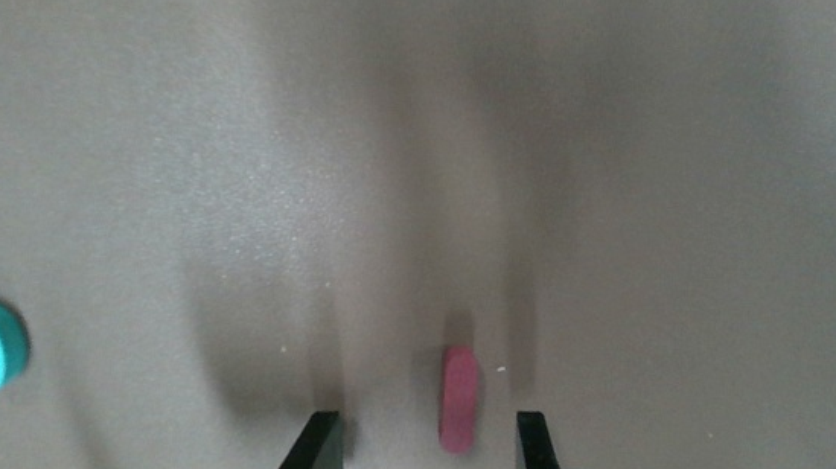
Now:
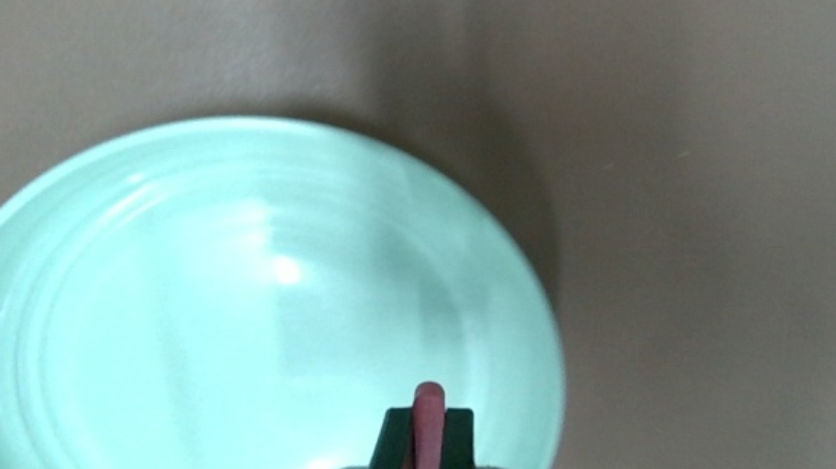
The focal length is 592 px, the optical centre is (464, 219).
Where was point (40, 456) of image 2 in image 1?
out of view
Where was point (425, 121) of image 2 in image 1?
out of view
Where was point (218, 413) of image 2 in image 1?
out of view
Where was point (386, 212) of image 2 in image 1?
out of view
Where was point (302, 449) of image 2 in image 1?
out of view
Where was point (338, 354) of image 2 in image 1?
out of view
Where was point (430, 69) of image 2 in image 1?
out of view
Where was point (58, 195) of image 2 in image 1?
out of view
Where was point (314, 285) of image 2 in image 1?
out of view
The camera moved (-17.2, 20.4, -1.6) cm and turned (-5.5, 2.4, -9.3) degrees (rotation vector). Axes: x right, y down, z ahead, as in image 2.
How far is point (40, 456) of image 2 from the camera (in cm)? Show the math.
In image 1: out of view, so can't triangulate
Depth by eye ≈ 19.9 cm
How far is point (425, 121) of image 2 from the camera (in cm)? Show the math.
In image 1: out of view, so can't triangulate
Depth by eye ≈ 19.6 cm
